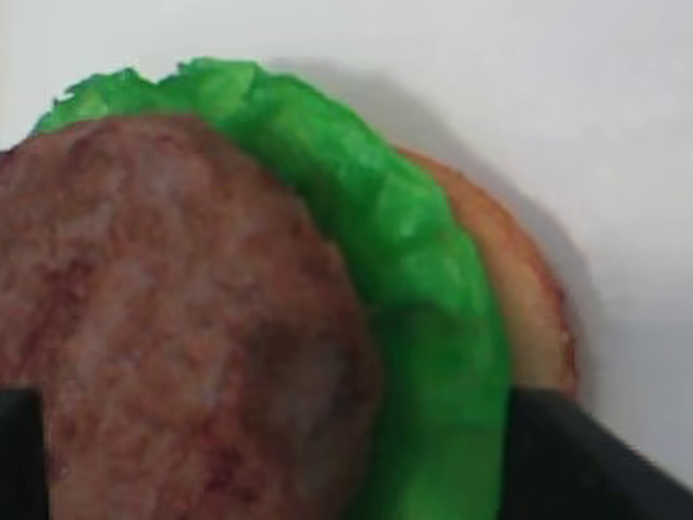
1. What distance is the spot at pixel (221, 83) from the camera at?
17.4 centimetres.
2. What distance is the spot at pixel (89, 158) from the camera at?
16.3 centimetres.
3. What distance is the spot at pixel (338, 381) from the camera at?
15.0 centimetres.
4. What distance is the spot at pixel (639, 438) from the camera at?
17.6 centimetres.
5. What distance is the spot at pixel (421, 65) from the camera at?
18.2 centimetres.
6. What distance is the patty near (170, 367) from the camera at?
16.1 centimetres.
